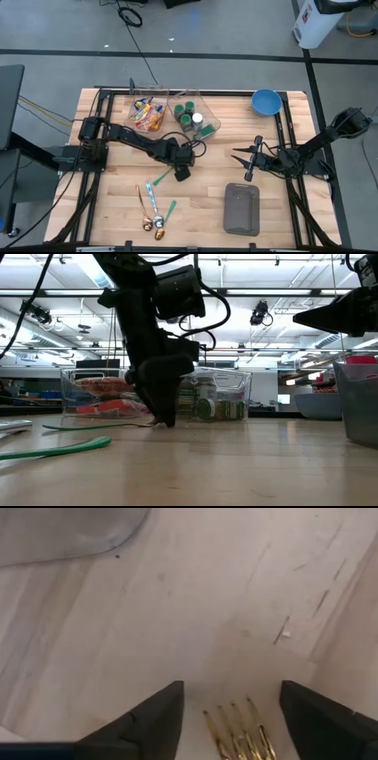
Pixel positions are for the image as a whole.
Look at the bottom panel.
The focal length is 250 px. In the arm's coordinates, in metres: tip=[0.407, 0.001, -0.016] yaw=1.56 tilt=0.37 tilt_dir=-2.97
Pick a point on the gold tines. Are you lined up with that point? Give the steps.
Gold tines: at (246, 742)
Going straight down, the gripper lands at: (235, 692)
Offset right in the picture ≈ 0.005 m
Offset up in the picture ≈ -0.020 m
Picture right, in the arm's axes = (cos(yaw), sin(yaw)) = (cos(1.56), sin(1.56)) = (0.011, 1.000)
Picture up, in the arm's axes = (-sin(yaw), cos(yaw)) = (-1.000, 0.011)
Move = offset right × picture right + offset up × picture up = 0.005 × (0.011, 1.000) + (-0.020) × (-1.000, 0.011) = (0.020, 0.005) m
New position = tip + move = (0.407, 0.001) + (0.020, 0.005) = (0.427, 0.006) m
Length of the move = √(0.020² + 0.005²) = 0.021 m
Lined up (within 0.02 m)? 0.021 ≥ 0.02, so no
